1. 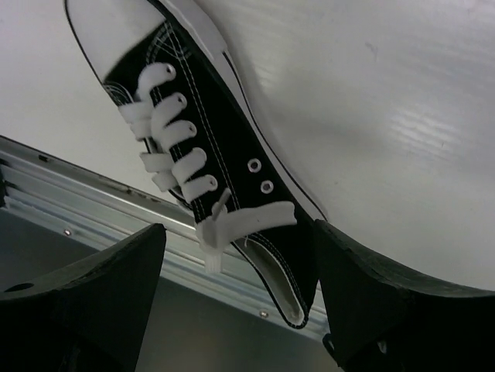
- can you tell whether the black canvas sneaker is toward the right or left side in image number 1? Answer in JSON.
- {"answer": "left"}
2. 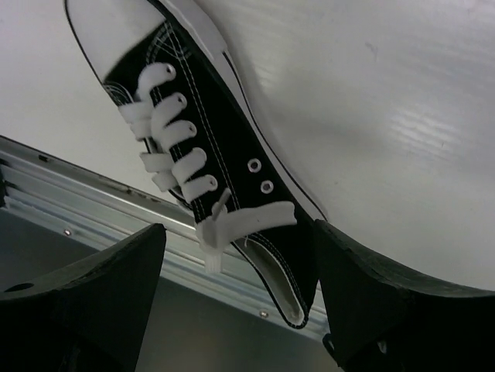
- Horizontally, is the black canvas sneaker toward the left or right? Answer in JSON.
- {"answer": "left"}
